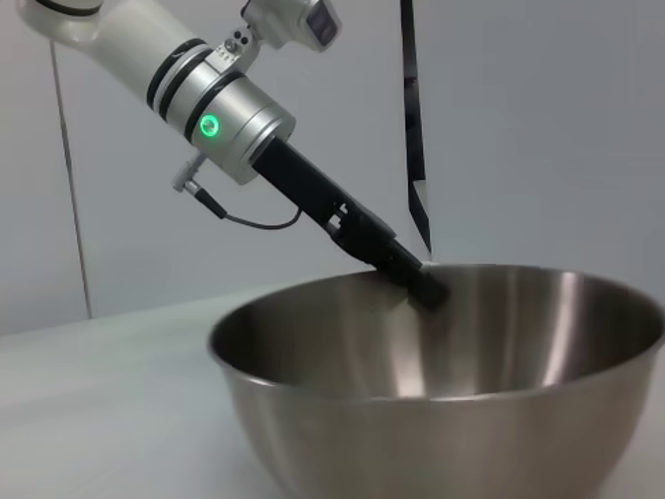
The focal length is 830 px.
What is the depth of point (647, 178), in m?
0.713
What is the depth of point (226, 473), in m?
0.491
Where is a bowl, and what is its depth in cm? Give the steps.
Location: (471, 422)
Edge pixels: (235, 406), (642, 406)
Size in the image = 642 − 235 = 407 px
Actual size ≈ 18.8 cm
Distance = focal length × actual size ÷ size in the image = 830 × 18.8 ÷ 407 = 38.3 cm
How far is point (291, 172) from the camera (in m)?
0.539
